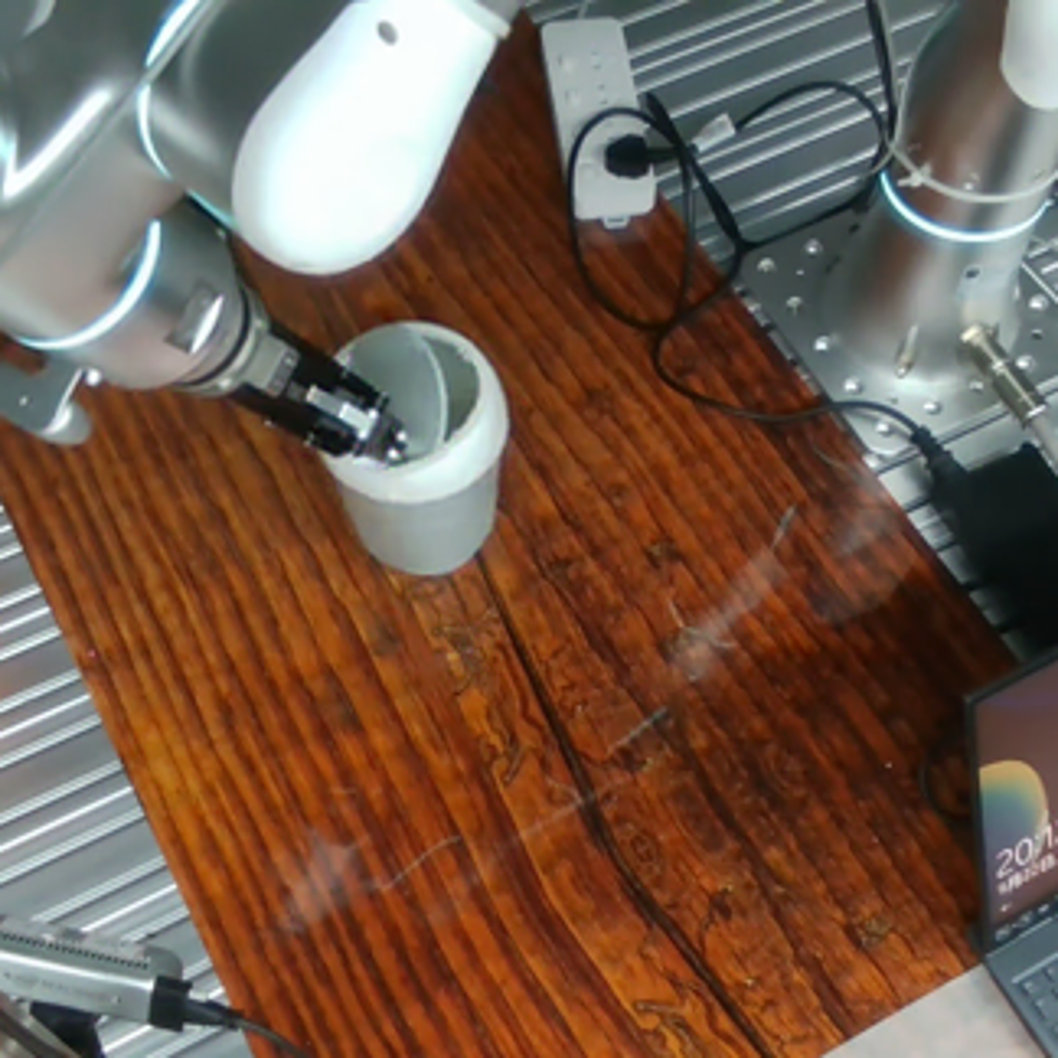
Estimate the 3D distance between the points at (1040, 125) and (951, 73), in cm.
6.8
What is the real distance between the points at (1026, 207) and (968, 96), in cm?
12.0
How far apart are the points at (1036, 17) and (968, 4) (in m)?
0.06
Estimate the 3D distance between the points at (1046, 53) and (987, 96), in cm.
5.6
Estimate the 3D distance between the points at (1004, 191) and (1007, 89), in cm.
9.4
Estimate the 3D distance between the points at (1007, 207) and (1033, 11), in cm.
18.8
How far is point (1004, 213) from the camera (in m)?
1.06
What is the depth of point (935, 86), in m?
1.00
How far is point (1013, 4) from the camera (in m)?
0.89
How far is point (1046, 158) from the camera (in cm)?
102.2
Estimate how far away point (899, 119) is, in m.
1.05
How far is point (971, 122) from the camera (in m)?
0.99
